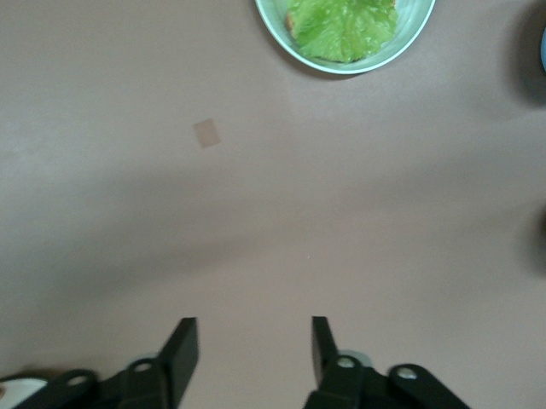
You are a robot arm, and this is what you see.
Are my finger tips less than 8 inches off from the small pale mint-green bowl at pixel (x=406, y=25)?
no
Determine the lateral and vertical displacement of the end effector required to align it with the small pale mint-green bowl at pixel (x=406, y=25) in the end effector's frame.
right 6.1 inches / up 9.7 inches
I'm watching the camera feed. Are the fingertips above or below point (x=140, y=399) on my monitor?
above
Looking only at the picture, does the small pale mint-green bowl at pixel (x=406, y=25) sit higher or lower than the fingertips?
higher
